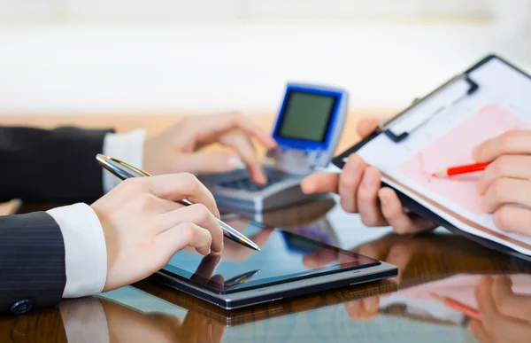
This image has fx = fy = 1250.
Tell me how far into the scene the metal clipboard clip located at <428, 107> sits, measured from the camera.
1106 mm
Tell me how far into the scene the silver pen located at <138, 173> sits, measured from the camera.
985 mm
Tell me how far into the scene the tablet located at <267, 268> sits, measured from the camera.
903 mm
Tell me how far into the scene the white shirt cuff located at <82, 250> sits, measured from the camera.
867 mm
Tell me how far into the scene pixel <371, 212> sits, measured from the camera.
1050 mm
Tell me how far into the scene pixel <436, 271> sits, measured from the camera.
939 mm
